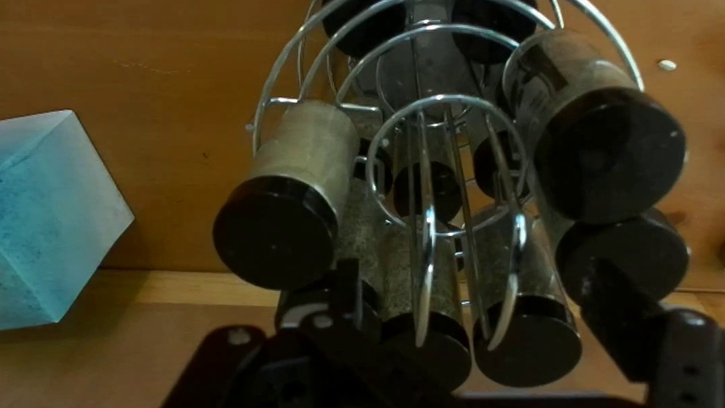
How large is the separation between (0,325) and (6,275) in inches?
2.13

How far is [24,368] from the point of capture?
0.409 meters

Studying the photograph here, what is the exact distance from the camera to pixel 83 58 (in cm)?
39.0

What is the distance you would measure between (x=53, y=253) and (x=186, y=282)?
0.137 m

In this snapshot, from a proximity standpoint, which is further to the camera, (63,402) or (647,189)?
(63,402)

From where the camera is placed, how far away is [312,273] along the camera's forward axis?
0.176 m

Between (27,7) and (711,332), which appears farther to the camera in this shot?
(27,7)

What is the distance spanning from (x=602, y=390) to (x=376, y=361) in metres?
0.366

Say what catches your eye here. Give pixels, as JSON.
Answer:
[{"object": "looped wire handle", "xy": [428, 235]}]

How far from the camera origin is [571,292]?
17.8cm

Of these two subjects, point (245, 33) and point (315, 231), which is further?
point (245, 33)

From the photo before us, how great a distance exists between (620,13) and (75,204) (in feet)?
1.401

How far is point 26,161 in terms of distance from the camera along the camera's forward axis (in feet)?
1.164

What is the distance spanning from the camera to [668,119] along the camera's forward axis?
144mm

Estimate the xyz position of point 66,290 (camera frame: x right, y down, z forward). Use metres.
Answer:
(-0.217, 0.064, 0.374)

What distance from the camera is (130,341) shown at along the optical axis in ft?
1.408

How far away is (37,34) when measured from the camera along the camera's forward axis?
38.1 cm

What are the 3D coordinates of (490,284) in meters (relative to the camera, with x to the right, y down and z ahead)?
(0.052, 0.033, 0.200)
